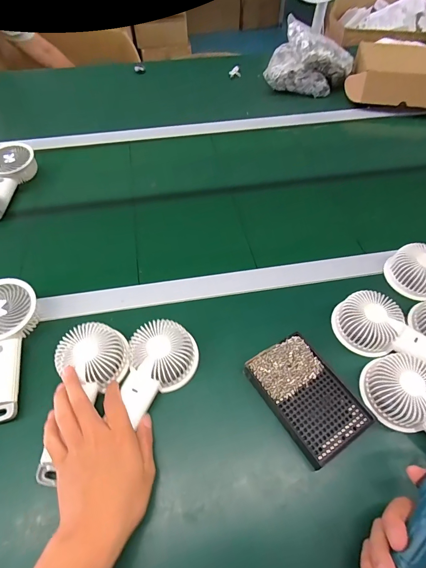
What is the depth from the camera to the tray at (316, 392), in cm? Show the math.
Opposite edges: (270, 346), (346, 447)
Actual size parallel to the image plane ≈ 15.6 cm
Apparent size = sqrt((346 - 270)^2 + (447 - 346)^2) = 126 px
Focal length ≈ 330 px
Distance from the camera = focal length * actual size / apparent size = 330 * 15.6 / 126 = 40.9 cm
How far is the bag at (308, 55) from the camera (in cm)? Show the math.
Opposite edges: (279, 45), (342, 84)
Actual size parallel to the image plane ≈ 18.6 cm
Apparent size = sqrt((342 - 279)^2 + (84 - 45)^2) = 74 px
Distance from the camera = focal length * actual size / apparent size = 330 * 18.6 / 74 = 82.9 cm
